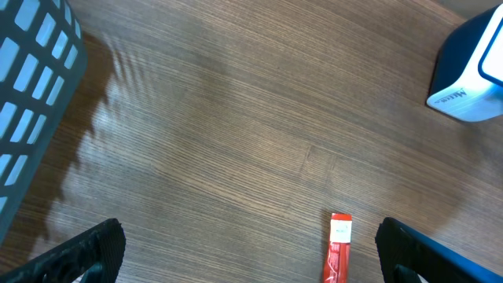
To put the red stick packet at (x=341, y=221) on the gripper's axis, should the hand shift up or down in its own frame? down
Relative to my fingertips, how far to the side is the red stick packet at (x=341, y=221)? right by 11.0 centimetres
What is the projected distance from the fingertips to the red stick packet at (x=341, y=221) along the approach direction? approx. 16.5 centimetres
